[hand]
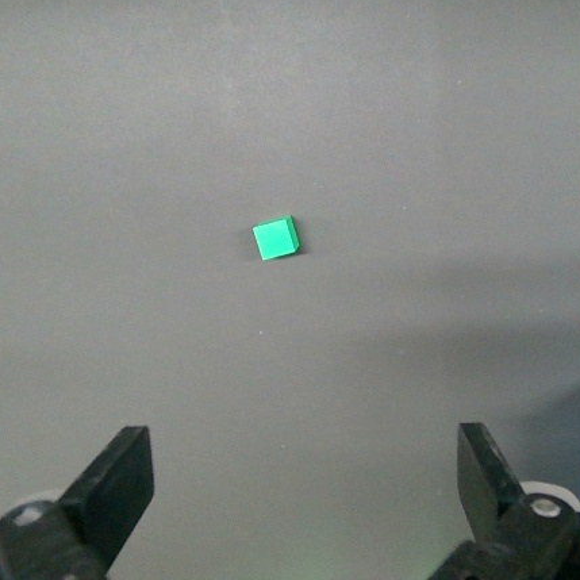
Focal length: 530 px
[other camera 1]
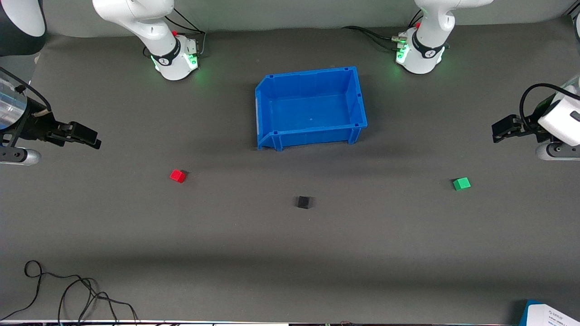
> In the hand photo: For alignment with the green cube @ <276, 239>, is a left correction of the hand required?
yes
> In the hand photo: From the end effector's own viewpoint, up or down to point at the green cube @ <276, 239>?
Shift up, then it points at the green cube @ <276, 239>.
